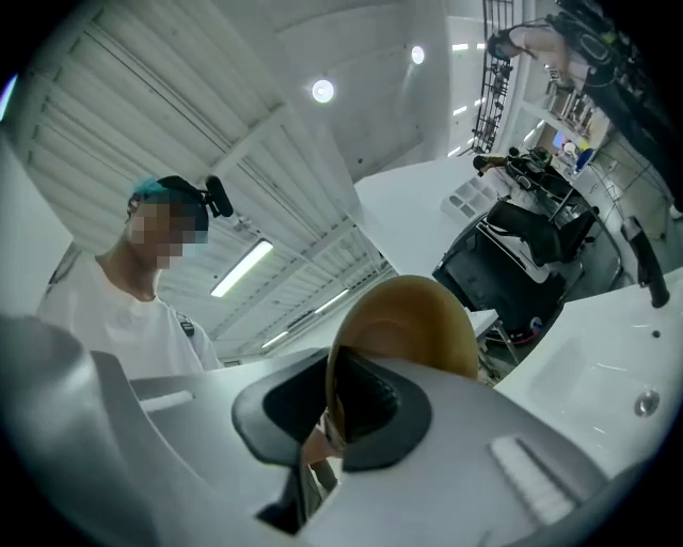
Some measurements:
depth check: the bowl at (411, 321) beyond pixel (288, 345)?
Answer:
No
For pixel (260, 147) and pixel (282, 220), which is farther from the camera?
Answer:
Pixel (282, 220)
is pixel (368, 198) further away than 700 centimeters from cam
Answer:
No
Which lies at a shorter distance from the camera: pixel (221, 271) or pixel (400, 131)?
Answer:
Pixel (221, 271)
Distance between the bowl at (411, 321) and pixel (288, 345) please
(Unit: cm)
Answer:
About 602 centimeters
